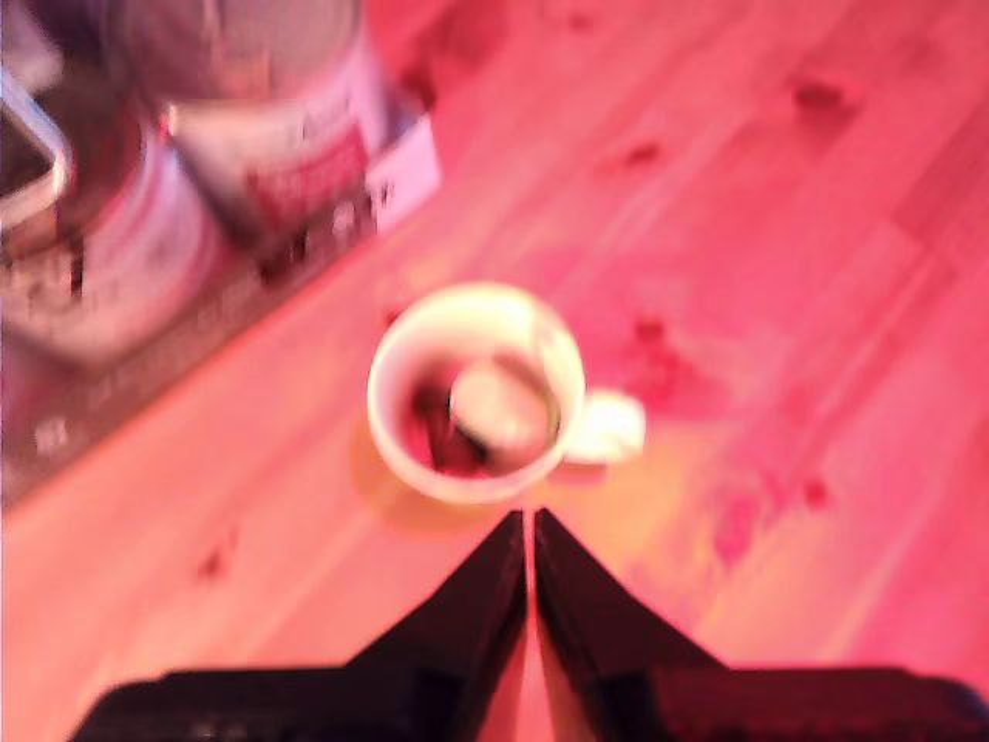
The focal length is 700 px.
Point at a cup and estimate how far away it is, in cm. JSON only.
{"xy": [465, 323], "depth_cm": 29.1}
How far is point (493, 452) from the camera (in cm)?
30.8
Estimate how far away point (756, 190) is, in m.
0.383
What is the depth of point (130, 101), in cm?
25.9
